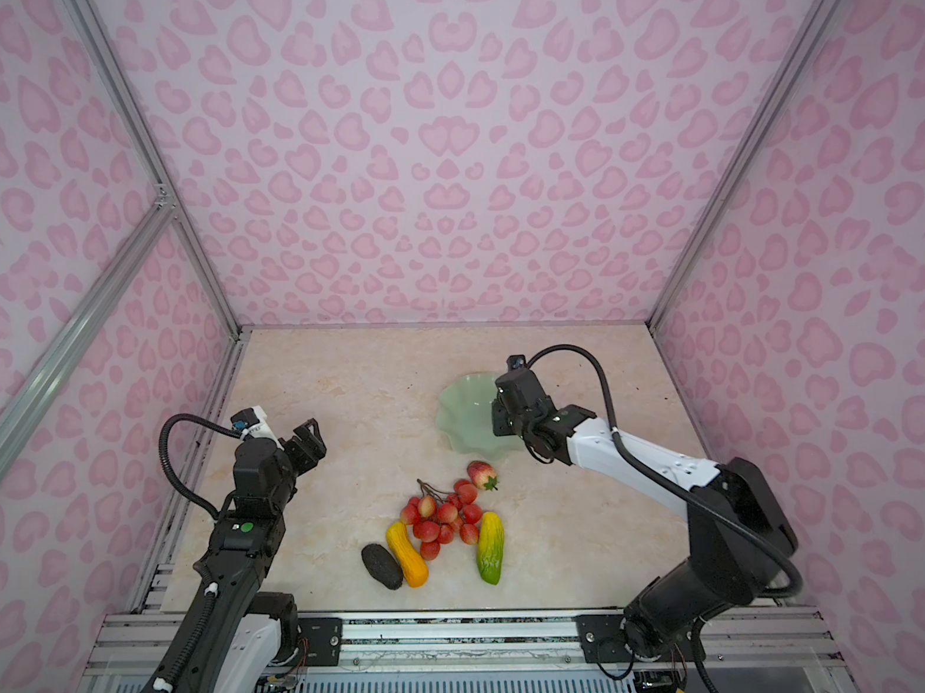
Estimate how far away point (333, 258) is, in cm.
110.6
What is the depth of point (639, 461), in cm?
48.9
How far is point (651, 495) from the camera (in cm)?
53.3
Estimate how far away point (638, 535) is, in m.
0.872
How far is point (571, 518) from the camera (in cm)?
90.1
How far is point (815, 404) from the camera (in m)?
0.783
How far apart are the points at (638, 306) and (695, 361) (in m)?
0.214
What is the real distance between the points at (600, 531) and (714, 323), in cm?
56.5
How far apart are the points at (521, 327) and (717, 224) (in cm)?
50.4
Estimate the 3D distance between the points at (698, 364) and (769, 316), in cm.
23.9
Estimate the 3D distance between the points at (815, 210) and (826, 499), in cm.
50.6
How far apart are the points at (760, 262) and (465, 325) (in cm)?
67.4
